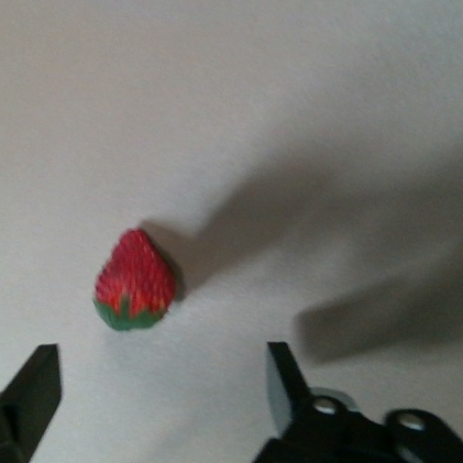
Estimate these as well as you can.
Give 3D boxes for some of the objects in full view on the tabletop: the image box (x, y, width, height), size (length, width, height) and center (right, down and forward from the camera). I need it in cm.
1. red strawberry: [93, 229, 83, 101]; [3.4, 2.5, 2.4]; [-3.7, 1.9, 16.9] cm

